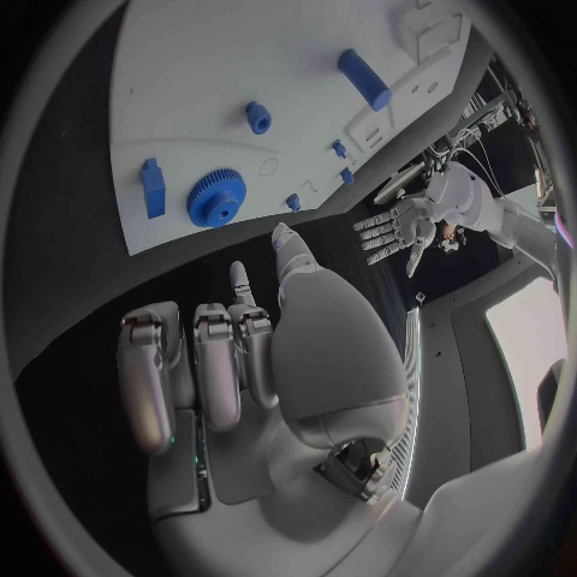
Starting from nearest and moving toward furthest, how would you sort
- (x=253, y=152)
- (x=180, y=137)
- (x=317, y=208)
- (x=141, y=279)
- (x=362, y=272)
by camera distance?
(x=180, y=137) < (x=253, y=152) < (x=141, y=279) < (x=317, y=208) < (x=362, y=272)

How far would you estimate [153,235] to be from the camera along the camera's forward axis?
0.13m

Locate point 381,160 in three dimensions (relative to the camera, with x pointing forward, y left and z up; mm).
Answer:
(326, -254, 268)

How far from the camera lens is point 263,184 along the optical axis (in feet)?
0.60

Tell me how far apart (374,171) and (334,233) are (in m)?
0.90

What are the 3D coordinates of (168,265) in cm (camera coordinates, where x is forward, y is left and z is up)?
(19.9, 16.7, 2.8)

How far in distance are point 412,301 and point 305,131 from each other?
11.155 ft

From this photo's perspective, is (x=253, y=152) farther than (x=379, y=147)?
No

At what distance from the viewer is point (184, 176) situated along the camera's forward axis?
10.2cm

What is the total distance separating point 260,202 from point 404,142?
395mm

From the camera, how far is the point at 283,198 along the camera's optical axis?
0.808 ft

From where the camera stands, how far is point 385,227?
0.31m

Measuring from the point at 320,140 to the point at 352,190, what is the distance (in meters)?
0.36

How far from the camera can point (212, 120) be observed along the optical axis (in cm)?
6.9

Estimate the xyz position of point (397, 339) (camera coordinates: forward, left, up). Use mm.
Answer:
(1874, -1563, -562)

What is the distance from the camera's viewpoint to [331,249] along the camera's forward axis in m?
1.16

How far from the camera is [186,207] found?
131 millimetres

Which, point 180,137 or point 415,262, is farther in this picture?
point 415,262

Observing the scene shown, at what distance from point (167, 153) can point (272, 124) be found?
0.250 feet

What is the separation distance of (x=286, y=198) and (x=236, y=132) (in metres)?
0.17

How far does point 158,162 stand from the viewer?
0.07 meters

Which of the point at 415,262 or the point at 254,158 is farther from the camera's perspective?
the point at 415,262

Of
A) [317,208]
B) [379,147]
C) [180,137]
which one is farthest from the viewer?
[317,208]
